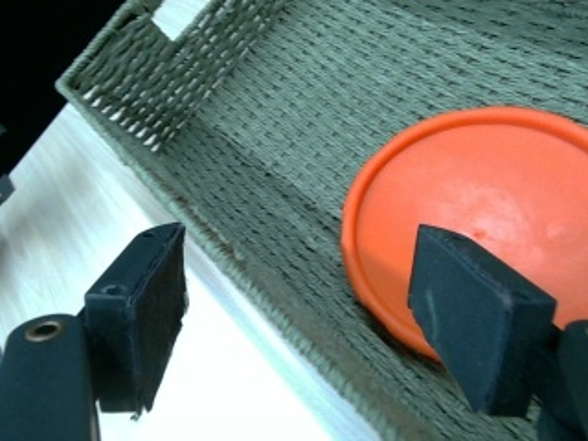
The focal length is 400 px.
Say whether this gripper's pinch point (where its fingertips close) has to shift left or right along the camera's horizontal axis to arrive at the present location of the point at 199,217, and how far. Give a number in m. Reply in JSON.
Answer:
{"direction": "left", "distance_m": 0.043}

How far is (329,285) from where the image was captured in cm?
26.3

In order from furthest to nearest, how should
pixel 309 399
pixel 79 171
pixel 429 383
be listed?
pixel 79 171, pixel 309 399, pixel 429 383

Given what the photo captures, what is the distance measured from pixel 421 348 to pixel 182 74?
288 millimetres

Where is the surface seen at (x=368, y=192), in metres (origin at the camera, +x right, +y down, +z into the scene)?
(0.047, -0.018, 0.261)

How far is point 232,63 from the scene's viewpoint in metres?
0.373

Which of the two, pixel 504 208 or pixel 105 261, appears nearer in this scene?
pixel 504 208

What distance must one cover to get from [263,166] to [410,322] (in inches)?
6.59

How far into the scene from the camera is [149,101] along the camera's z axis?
339 millimetres

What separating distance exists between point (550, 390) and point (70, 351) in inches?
2.94

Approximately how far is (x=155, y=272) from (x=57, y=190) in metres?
0.454

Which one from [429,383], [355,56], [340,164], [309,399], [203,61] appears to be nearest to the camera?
[429,383]

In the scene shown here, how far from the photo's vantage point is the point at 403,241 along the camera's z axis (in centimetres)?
24.1

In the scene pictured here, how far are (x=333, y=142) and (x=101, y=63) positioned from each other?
189 mm

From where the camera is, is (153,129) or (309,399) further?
(153,129)

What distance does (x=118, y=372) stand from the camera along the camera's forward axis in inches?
2.65

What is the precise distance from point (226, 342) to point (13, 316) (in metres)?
0.273

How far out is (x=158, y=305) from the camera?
7.7 centimetres

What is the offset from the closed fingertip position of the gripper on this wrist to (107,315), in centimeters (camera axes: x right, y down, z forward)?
(-3.0, 1.0, -4.8)

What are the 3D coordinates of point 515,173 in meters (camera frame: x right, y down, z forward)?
(0.123, -0.026, 0.234)

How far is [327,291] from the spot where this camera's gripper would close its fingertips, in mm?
156

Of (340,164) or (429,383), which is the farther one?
(340,164)

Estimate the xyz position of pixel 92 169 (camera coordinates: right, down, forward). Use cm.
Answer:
(-22.8, -5.7, 43.3)

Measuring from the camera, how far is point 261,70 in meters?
0.365

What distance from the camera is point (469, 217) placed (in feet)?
0.766

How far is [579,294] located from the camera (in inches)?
7.88

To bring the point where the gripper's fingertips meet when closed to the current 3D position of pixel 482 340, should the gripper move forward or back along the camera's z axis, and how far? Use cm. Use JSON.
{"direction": "back", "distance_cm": 3.8}
